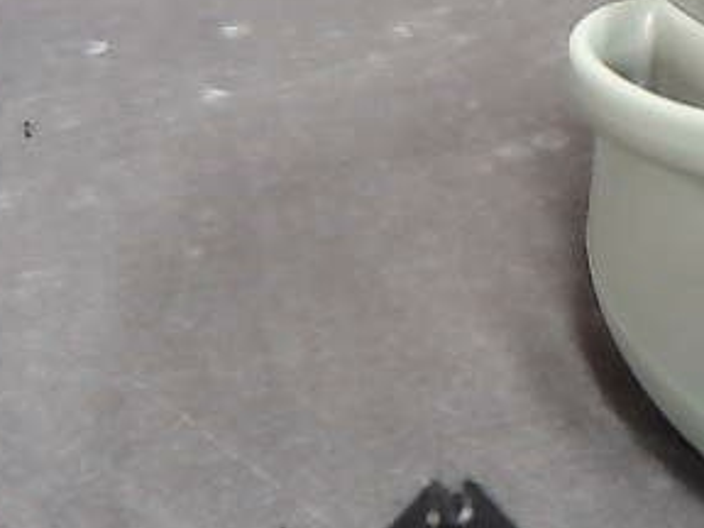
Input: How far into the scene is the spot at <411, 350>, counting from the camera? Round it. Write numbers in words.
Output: Thirty-three centimetres
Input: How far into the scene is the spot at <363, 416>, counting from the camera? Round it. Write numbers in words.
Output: Thirty centimetres
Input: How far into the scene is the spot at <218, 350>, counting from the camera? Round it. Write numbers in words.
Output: Thirty-three centimetres
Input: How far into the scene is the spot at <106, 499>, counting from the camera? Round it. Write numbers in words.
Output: Twenty-nine centimetres
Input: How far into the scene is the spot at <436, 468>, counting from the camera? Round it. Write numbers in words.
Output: Twenty-nine centimetres
